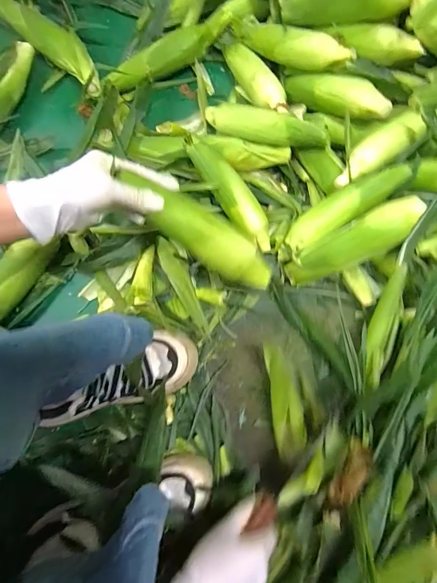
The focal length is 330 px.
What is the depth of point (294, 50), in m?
0.562
